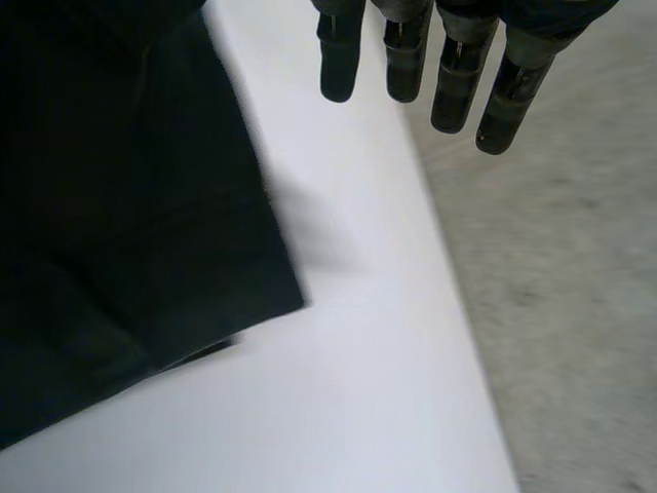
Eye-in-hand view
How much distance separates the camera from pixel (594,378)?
41.6 centimeters, roughly.

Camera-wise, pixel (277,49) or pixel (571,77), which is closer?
Pixel (277,49), it seems.

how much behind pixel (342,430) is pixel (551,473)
Something like 18.9 centimeters.

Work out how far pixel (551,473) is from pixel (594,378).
Estimated: 11.3 centimeters.

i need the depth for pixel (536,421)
44.1 centimeters or so.

